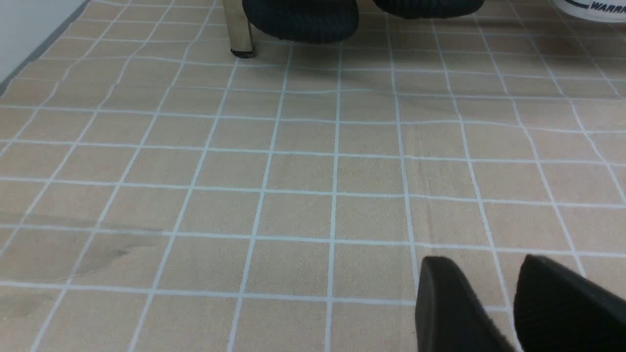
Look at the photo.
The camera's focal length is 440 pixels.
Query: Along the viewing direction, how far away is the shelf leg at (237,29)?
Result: 401mm
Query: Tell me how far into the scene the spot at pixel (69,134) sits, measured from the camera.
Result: 342mm
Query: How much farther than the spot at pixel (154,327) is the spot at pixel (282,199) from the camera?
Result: 63mm
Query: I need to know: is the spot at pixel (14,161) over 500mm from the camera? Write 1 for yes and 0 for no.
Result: 0
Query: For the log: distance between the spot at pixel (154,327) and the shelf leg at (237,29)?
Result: 275mm
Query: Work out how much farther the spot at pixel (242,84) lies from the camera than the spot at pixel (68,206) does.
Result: 99mm
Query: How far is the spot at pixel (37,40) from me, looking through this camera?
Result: 437mm
